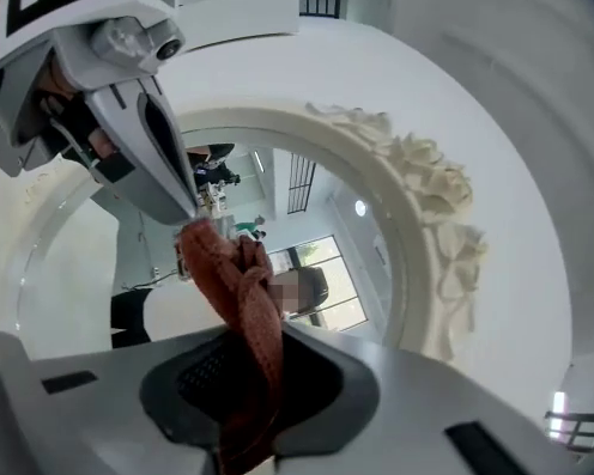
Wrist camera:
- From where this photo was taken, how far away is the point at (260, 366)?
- 79 mm
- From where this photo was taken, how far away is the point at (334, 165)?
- 230 mm
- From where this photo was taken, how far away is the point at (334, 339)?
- 81 mm
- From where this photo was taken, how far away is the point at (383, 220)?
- 192 mm
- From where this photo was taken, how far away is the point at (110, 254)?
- 532 mm
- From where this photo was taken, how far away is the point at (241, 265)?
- 97 mm
